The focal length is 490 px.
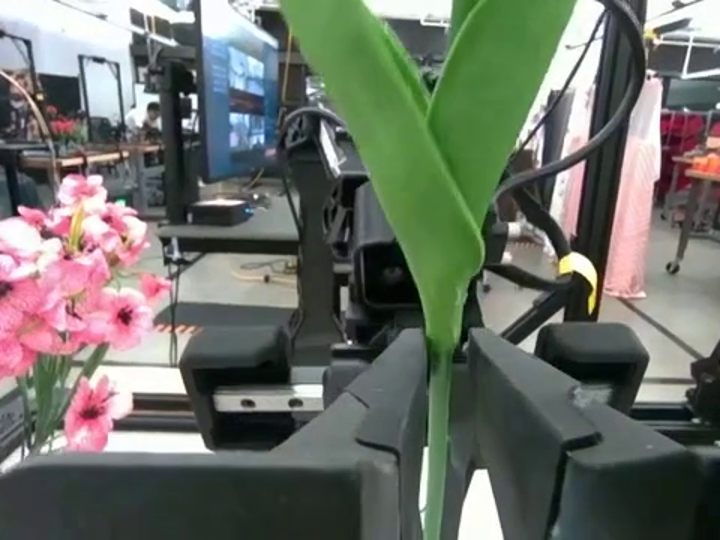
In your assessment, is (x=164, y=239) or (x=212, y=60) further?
(x=164, y=239)

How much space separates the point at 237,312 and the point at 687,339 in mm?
3023

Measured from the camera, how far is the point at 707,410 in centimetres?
69.0

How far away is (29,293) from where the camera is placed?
9.74 inches

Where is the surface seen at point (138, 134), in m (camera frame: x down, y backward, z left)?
(-1.369, -5.083, 2.218)

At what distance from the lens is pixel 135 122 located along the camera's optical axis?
5.07 meters

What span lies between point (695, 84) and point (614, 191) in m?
5.60

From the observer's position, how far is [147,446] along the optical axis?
65.4 cm

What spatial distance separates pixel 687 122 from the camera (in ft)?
16.23

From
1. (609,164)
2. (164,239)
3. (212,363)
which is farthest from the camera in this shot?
(164,239)

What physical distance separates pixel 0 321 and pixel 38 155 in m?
4.68

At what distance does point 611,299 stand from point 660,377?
1265 millimetres

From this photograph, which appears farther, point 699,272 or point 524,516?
point 699,272

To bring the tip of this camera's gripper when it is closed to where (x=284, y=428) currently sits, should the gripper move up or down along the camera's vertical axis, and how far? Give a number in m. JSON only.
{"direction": "down", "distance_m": 0.045}

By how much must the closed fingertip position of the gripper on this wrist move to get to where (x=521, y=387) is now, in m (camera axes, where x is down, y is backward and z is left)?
(-0.002, 0.034, -0.006)

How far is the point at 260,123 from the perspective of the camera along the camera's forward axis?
5.064 ft

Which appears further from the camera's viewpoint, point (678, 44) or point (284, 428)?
point (678, 44)

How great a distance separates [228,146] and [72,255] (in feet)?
3.55

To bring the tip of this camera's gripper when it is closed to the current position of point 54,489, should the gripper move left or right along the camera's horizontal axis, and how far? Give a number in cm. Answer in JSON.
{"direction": "left", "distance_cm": 4.2}

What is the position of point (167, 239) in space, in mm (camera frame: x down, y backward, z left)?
(-80, -1306, 498)

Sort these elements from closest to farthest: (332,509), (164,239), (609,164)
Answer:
(332,509) < (609,164) < (164,239)

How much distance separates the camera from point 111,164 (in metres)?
5.02

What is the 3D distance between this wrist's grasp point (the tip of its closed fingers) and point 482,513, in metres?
0.52

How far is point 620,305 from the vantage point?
369.2 cm

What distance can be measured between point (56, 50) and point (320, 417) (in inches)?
216.74

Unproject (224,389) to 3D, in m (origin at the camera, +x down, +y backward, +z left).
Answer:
(0.048, -0.199, 0.054)

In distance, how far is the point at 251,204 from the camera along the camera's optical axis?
1468 millimetres
